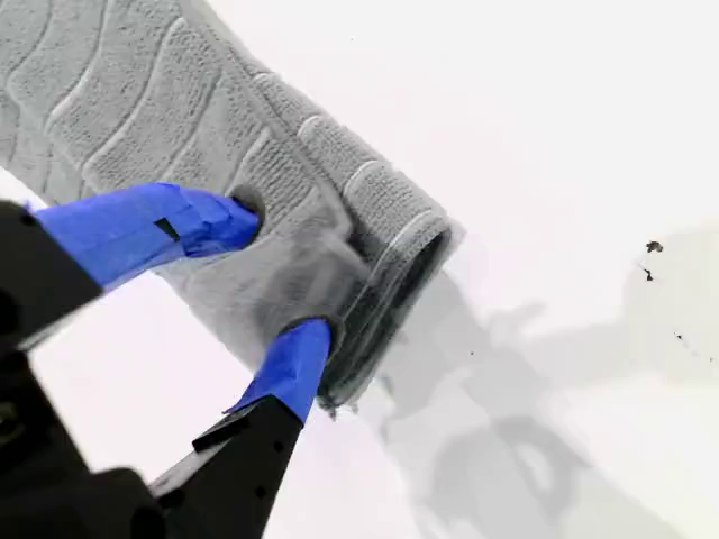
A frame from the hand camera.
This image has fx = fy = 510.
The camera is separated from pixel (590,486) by 184mm.
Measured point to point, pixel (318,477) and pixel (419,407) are 66mm apart.
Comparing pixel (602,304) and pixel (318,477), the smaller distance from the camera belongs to pixel (602,304).
